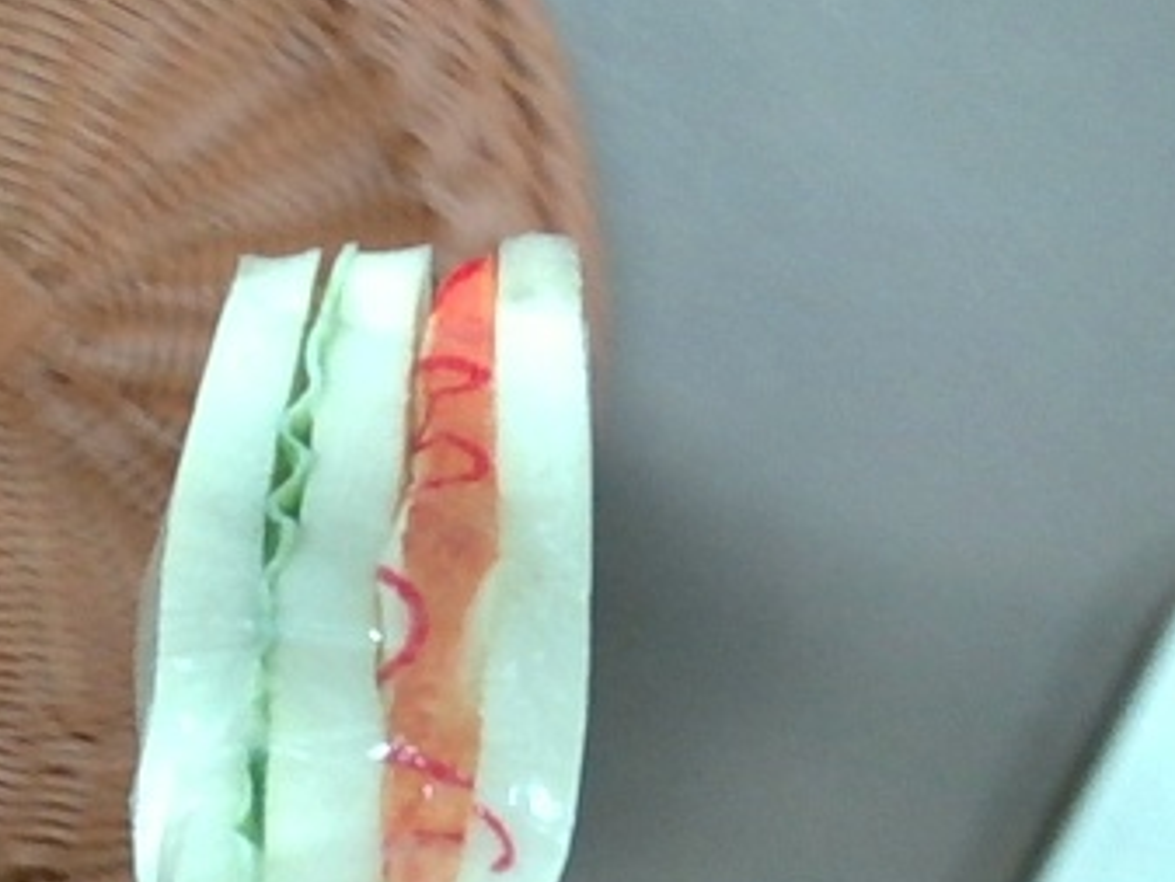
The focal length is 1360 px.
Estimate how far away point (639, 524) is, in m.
0.339
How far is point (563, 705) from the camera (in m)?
0.145
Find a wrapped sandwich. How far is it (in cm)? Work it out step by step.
Pixel: (364, 765)
Opposite edges: (132, 824), (568, 838)
Apparent size = sqrt((568 - 132)**2 + (838 - 824)**2) = 436 px
Real size ~ 4.6 cm
Depth = focal length * real size / apparent size = 1360 * 4.6 / 436 = 14.3 cm
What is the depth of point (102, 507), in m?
0.341
